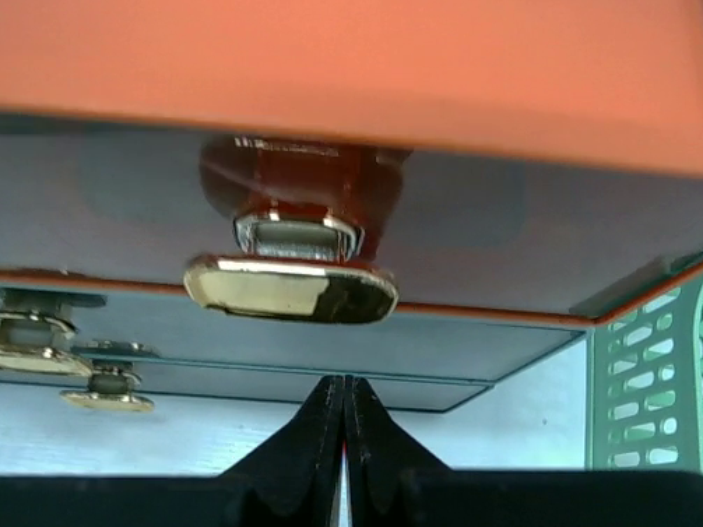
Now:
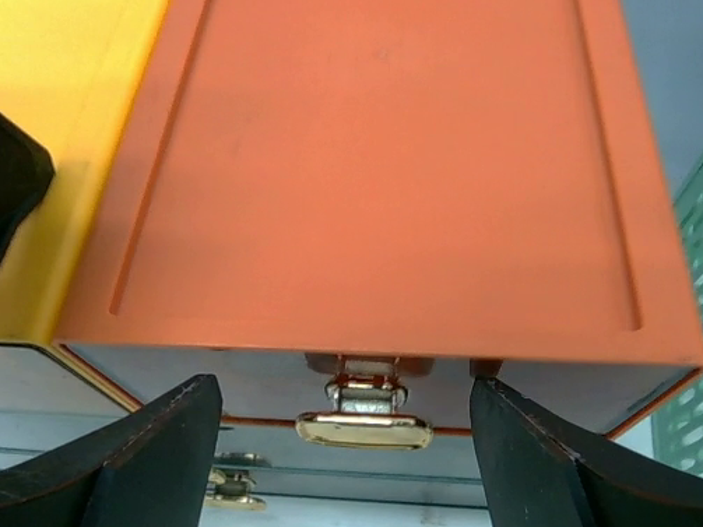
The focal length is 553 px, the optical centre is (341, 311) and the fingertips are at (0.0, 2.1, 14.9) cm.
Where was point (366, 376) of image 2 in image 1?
[299, 204]
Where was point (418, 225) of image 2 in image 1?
out of view
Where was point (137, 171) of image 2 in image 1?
out of view
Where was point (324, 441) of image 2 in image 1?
[230, 308]
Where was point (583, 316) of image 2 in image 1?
[658, 98]
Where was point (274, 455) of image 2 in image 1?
[166, 343]
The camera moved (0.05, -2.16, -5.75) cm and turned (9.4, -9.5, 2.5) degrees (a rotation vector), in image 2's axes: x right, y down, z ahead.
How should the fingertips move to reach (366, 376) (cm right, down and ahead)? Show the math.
In image 1: (299, 204)
Lens distortion: small
Corrected for the turn = (299, 204) rotated by (-9.4, 9.5, -2.5) degrees = (388, 296)
Parallax in y = 296 - 376 = -80 px
Pixels from centre = 296 - 311 = -15 px
Depth = (focal length * move down - pixels from centre * move ahead) / parallax = (553 * (-2.16) - (-15) * (-5.75)) / (-80) = (-1194.48 - 86.25) / (-80) = -1280.73 / (-80) = 16.0 cm
Right of the camera = (x - centre x) * depth / focal length = (366 - 341) * 16.0 / 553 = 0.7 cm
Down from the camera = (y - centre y) * depth / focal length = (376 - 311) * 16.0 / 553 = 1.9 cm
From the fingertips = (right, down, depth) - fingertips = (0.7, 1.9, 16.0) - (0.0, 2.1, 14.9) = (0.7, -0.2, 1.1) cm
Is that point where the fingertips would close? maybe
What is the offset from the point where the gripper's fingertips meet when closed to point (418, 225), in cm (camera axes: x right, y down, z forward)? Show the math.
In image 1: out of view, so can't triangulate
Depth by eye ≈ 15.1 cm
Right of the camera = (x - centre x) * depth / focal length = (418 - 341) * 15.1 / 553 = 2.1 cm
Down from the camera = (y - centre y) * depth / focal length = (225 - 311) * 15.1 / 553 = -2.3 cm
From the fingertips = (right, down, depth) - fingertips = (2.1, -2.3, 15.1) - (0.0, 2.1, 14.9) = (2.1, -4.4, 0.2) cm
Is that point where the fingertips would close? no
